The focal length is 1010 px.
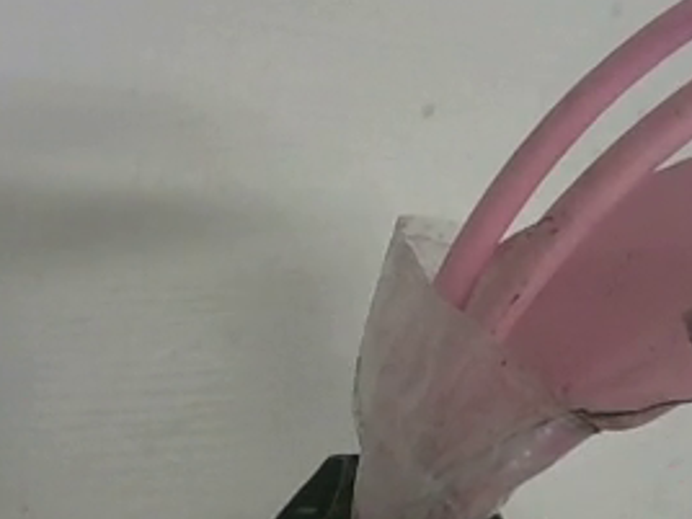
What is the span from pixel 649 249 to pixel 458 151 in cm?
29.1

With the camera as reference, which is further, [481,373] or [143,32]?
[143,32]

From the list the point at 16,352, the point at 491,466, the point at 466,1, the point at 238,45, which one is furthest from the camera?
the point at 466,1

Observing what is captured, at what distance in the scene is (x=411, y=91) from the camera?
1.267ft

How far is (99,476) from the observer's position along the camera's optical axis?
1.109 feet

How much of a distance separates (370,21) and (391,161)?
51 millimetres

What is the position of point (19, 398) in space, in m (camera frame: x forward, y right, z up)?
(0.331, -0.105, -0.045)

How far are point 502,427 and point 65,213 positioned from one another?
26.7cm

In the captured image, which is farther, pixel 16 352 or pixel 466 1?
pixel 466 1

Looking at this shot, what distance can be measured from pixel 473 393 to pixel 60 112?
0.270 metres

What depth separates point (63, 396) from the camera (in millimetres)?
336

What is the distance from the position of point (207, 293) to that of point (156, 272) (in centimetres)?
1.9

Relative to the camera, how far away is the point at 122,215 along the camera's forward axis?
13.62 inches

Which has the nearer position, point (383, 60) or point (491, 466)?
point (491, 466)

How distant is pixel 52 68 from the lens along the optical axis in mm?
341

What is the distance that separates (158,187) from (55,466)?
0.098m

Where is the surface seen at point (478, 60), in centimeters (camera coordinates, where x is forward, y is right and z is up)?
(39.7, 5.1, 7.6)

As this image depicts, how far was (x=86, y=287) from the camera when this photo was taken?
0.340 meters

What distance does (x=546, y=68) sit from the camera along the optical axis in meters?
0.407

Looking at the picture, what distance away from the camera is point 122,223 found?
346 mm

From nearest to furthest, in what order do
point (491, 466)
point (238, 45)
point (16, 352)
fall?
point (491, 466)
point (16, 352)
point (238, 45)

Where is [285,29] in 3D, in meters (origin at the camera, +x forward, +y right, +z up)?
(0.370, -0.022, 0.081)

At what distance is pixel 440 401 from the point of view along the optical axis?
10.2cm
